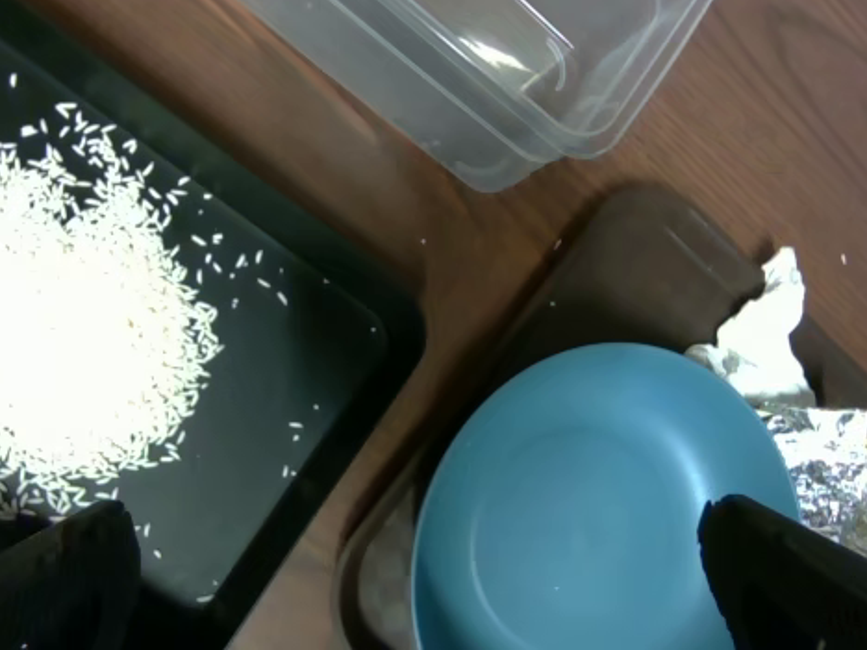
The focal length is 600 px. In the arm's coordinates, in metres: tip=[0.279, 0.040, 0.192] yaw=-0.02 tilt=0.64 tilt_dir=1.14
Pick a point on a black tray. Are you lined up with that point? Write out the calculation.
Black tray: at (323, 352)
Spot straight below the gripper: (294, 439)
Offset right in the image ≈ 0.013 m
Offset up in the image ≈ 0.041 m
Image right, in the arm's axes = (cos(yaw), sin(yaw)) = (cos(-0.02), sin(-0.02)) = (1.000, -0.020)
Image up, in the arm's axes = (-sin(yaw), cos(yaw)) = (0.020, 1.000)
Move = offset right * image right + offset up * image up = 0.013 * (1.000, -0.020) + 0.041 * (0.020, 1.000) = (0.014, 0.041) m
Goal = tip + move = (0.279, 0.040) + (0.014, 0.041) = (0.293, 0.081) m
Distance to move = sqrt(0.014^2 + 0.041^2) = 0.043 m
Lined up (within 0.02 m)? 0.043 >= 0.02, so no
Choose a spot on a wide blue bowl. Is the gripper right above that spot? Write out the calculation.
Wide blue bowl: at (615, 439)
Spot straight below the gripper: (294, 439)
Offset right in the image ≈ 0.170 m
Offset up in the image ≈ -0.003 m
Image right, in the arm's axes = (cos(yaw), sin(yaw)) = (cos(-0.02), sin(-0.02)) = (1.000, -0.020)
Image up, in the arm's axes = (-sin(yaw), cos(yaw)) = (0.020, 1.000)
Move = offset right * image right + offset up * image up = 0.170 * (1.000, -0.020) + (-0.003) * (0.020, 1.000) = (0.170, -0.006) m
Goal = tip + move = (0.279, 0.040) + (0.170, -0.006) = (0.449, 0.034) m
Distance to move = sqrt(0.170^2 + (-0.006)^2) = 0.170 m
Lined up (within 0.02 m)? 0.170 >= 0.02, so no
